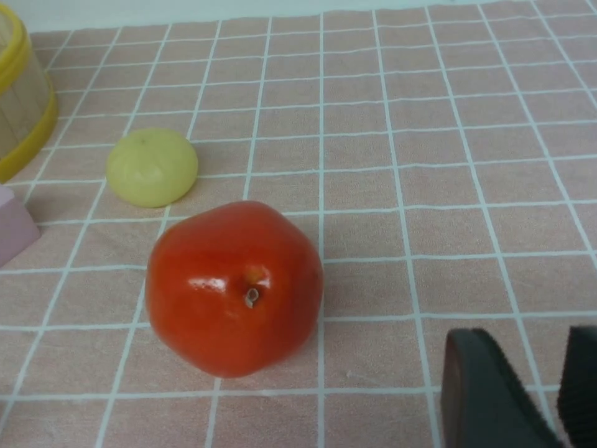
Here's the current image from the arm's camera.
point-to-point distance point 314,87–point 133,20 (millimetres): 227
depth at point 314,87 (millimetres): 449
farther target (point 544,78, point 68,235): point 544,78
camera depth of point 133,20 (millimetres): 561
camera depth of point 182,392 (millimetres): 264
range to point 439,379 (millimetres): 259
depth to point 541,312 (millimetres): 281
